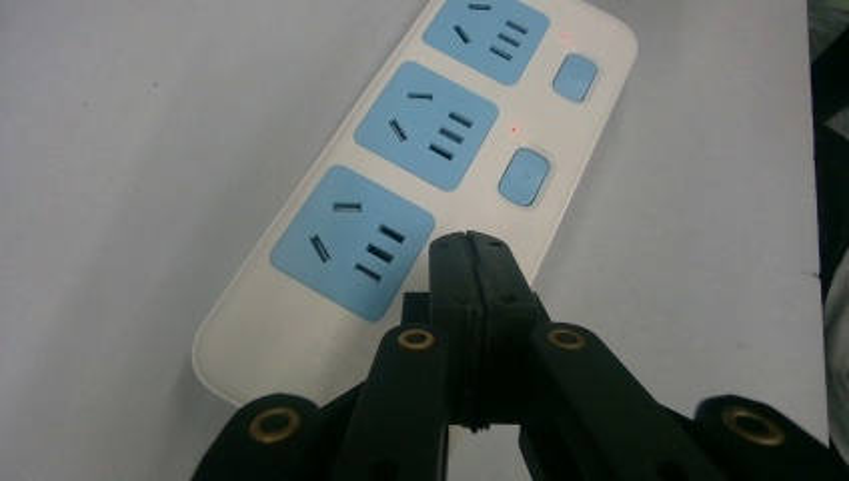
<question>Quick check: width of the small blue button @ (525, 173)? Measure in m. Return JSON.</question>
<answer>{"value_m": 0.011}</answer>
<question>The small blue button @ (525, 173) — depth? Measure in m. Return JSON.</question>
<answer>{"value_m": 0.130}</answer>
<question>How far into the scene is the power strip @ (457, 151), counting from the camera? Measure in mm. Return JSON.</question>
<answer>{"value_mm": 129}</answer>
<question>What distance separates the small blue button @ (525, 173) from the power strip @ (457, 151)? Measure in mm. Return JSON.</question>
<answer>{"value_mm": 21}</answer>
